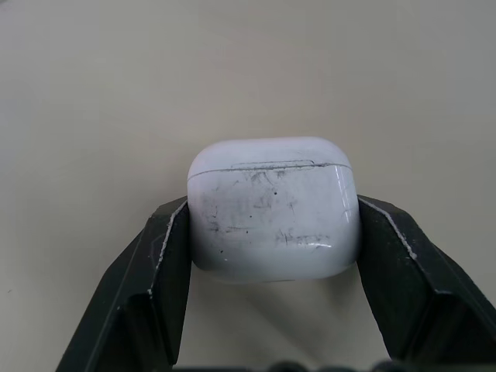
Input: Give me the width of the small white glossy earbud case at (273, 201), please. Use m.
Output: 0.05 m, roughly.
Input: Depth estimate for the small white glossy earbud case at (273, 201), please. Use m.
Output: Maybe 0.08 m.
